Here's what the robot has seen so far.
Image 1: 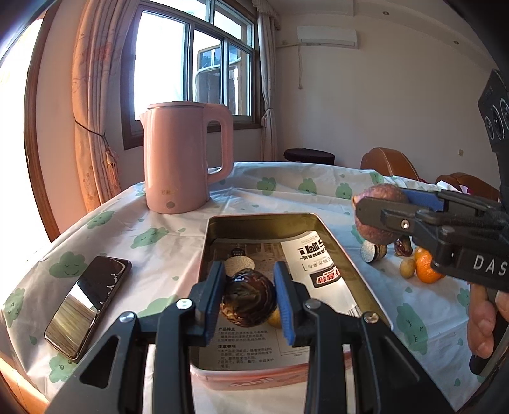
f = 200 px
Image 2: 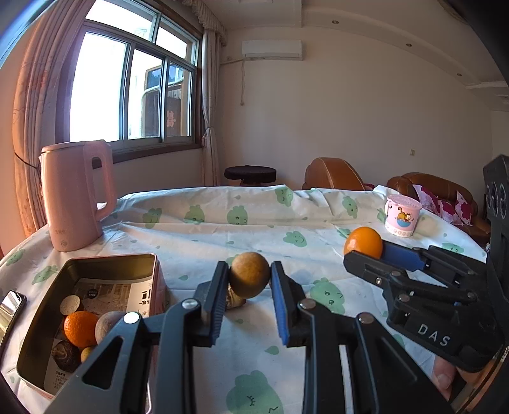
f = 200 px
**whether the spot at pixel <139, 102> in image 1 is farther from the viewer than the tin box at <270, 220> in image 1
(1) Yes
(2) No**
1

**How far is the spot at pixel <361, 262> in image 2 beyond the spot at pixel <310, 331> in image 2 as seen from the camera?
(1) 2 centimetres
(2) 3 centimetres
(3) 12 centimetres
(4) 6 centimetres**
4

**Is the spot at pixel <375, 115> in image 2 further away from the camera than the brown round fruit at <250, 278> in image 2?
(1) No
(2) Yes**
2

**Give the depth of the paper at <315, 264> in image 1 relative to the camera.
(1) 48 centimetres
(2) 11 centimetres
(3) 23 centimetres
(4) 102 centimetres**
3

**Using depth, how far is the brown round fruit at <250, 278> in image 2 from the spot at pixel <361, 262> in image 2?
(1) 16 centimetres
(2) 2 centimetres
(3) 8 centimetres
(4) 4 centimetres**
3

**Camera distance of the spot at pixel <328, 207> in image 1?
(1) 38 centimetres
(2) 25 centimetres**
1

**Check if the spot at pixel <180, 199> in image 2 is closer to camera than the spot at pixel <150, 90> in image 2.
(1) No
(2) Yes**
2

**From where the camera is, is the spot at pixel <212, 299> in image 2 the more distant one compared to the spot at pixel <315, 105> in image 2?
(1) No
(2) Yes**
1

